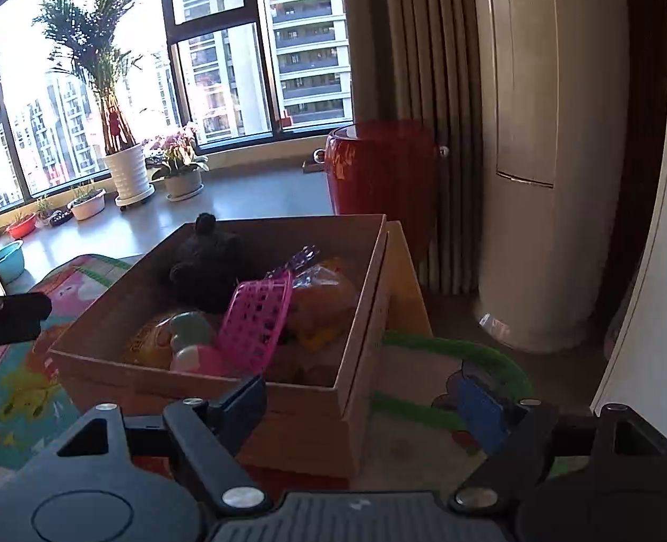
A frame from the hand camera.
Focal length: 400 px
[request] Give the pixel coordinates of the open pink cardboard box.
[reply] x=196, y=381
